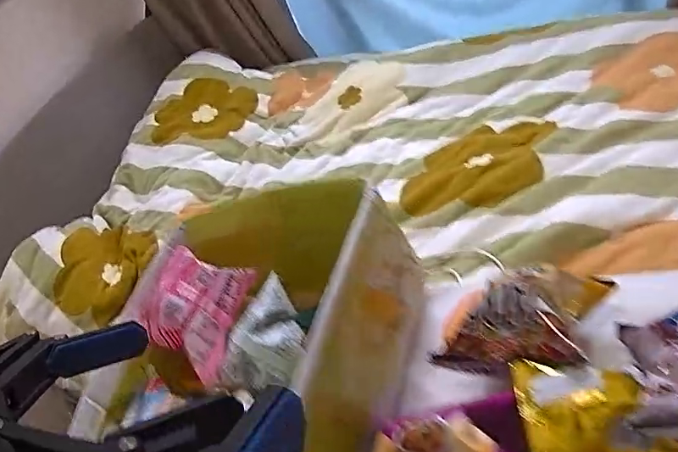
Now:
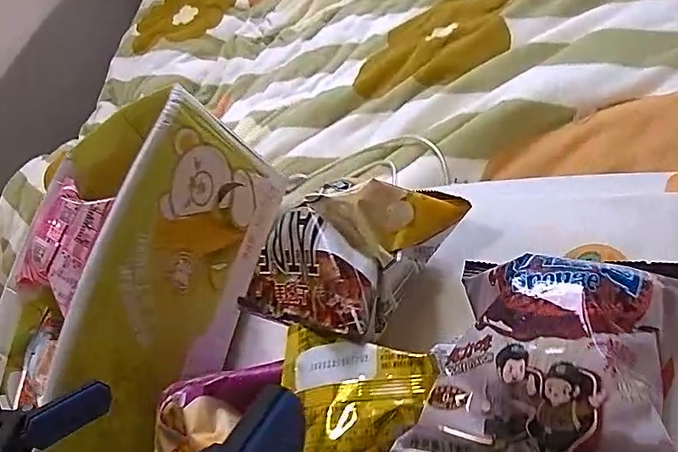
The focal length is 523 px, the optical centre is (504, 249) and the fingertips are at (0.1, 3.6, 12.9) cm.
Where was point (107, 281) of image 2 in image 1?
[332, 337]
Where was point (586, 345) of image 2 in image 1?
out of view
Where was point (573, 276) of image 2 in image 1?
out of view
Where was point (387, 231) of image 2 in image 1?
[568, 302]
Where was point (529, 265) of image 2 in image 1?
out of view
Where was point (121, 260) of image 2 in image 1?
[343, 320]
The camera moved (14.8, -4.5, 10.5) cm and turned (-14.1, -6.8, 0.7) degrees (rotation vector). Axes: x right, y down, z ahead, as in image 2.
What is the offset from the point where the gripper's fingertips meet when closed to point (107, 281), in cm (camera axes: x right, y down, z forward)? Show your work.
Same point in image 1: (332, 337)
Lens distortion: too large to triangulate
Estimated depth ≈ 22.4 cm
Right of the camera ≈ -21.7 cm
Down from the camera ≈ 1.7 cm
From the fingertips = (right, down, depth) - fingertips = (-21.7, 1.7, 22.4) - (0.1, 3.6, 12.9) = (-21.8, -1.9, 9.5) cm
Would the fingertips close on that exact spot? no
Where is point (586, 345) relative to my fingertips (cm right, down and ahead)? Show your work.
Same point in image 1: out of view, so can't triangulate
Estimated depth ≈ 17.3 cm
Right of the camera = (x - centre x) · depth / focal length = (586 - 504) · 17.3 / 523 = 2.7 cm
Down from the camera = (y - centre y) · depth / focal length = (345 - 249) · 17.3 / 523 = 3.2 cm
From the fingertips = (right, down, depth) - fingertips = (2.7, 3.2, 17.3) - (0.1, 3.6, 12.9) = (2.6, -0.4, 4.4) cm
Would the fingertips close on that exact spot? no
